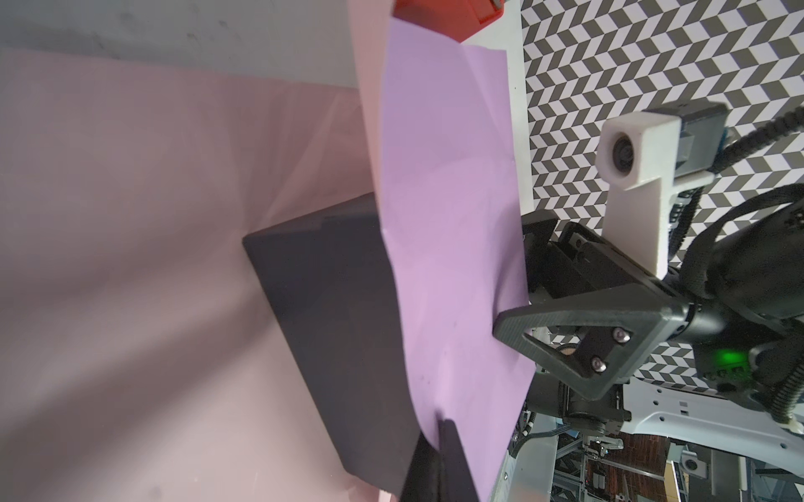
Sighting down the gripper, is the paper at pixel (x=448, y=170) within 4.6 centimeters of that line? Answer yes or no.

no

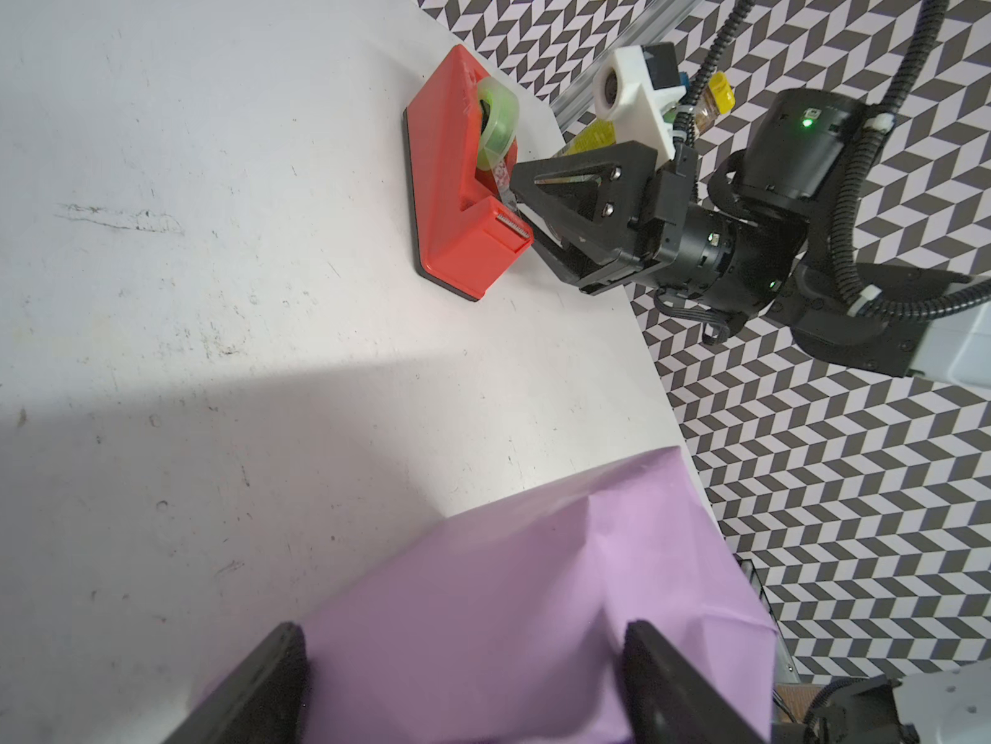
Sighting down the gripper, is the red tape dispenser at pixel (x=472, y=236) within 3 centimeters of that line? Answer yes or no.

no

